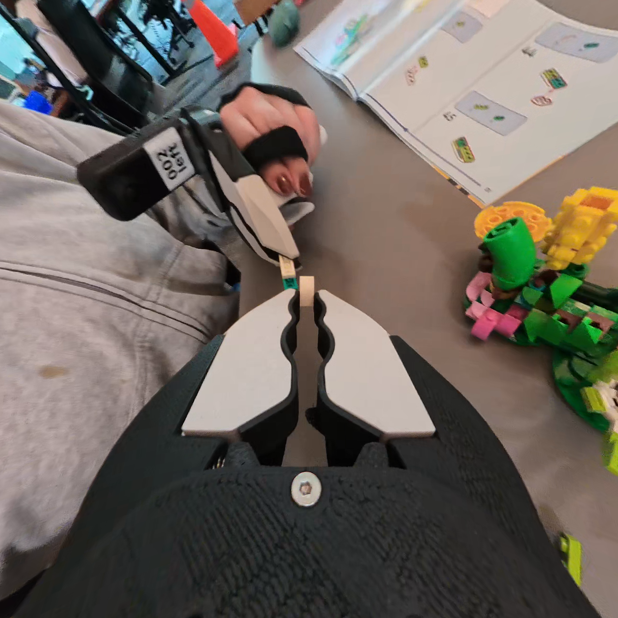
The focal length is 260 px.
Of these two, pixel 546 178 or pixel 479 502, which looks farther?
pixel 546 178

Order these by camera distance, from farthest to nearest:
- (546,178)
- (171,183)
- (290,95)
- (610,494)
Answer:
(171,183), (290,95), (546,178), (610,494)

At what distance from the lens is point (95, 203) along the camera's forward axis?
249 mm

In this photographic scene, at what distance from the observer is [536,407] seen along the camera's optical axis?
130 millimetres

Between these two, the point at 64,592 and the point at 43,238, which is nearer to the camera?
the point at 64,592

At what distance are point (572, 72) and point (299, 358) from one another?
272 millimetres

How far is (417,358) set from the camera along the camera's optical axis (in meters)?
0.086

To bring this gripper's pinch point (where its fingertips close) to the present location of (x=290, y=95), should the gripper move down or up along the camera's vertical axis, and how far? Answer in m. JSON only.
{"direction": "up", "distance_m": 0.157}

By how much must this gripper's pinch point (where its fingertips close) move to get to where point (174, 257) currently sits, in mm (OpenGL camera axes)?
(-149, 49, -143)

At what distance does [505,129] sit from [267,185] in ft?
0.566

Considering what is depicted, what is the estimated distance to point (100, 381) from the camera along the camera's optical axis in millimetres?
194

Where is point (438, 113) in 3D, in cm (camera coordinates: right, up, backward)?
(10.6, 16.1, -21.3)

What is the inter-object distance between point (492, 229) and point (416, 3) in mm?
300

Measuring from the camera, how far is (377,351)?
8.8cm

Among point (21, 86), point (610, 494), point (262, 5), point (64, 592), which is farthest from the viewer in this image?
point (21, 86)

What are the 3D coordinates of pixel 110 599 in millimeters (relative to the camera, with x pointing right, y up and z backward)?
(-29, -42, -38)

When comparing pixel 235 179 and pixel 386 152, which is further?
pixel 386 152

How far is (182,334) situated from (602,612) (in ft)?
0.981

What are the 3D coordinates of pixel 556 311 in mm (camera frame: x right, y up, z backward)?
(114, -1, -120)

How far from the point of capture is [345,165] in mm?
250

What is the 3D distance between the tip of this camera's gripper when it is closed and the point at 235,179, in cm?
8.3

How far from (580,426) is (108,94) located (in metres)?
2.927

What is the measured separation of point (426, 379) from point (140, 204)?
244mm

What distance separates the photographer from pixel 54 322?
7.45 inches

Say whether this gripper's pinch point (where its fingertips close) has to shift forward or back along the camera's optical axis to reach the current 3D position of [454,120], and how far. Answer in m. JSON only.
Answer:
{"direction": "forward", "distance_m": 0.060}

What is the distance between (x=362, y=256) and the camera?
0.683 feet

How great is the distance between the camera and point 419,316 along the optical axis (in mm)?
172
